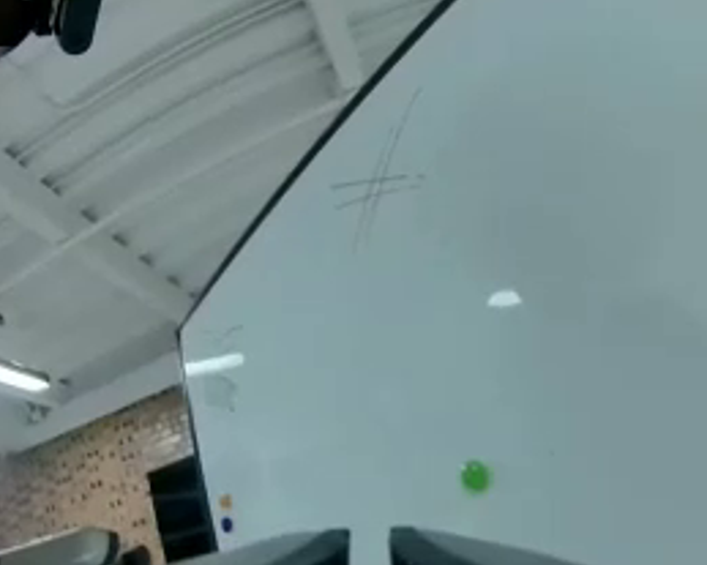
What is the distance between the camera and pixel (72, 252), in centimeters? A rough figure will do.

194 centimeters.

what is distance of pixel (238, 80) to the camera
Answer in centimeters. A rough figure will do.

171 centimeters.

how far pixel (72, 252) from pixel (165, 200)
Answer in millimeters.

560 millimeters.

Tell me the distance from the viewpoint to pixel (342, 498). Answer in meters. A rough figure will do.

0.48 meters.

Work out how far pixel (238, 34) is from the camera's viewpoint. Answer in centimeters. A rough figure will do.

154 centimeters.

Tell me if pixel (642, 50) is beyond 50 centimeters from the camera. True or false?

False.

